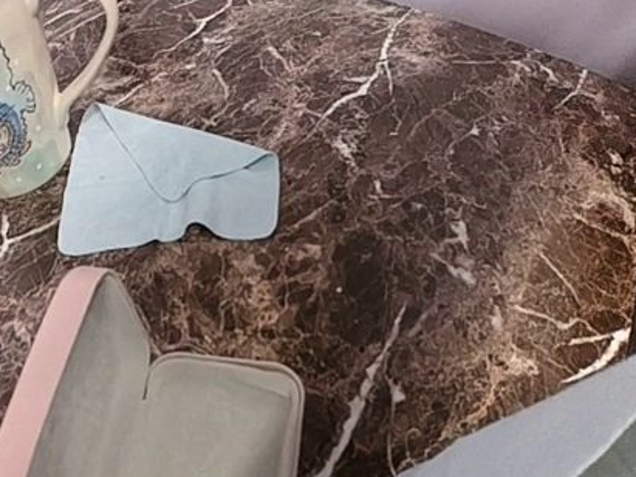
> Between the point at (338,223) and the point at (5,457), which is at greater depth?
the point at (338,223)
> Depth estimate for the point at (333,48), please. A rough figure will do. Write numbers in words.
forty-one centimetres
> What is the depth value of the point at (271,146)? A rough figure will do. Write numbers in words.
thirty-three centimetres
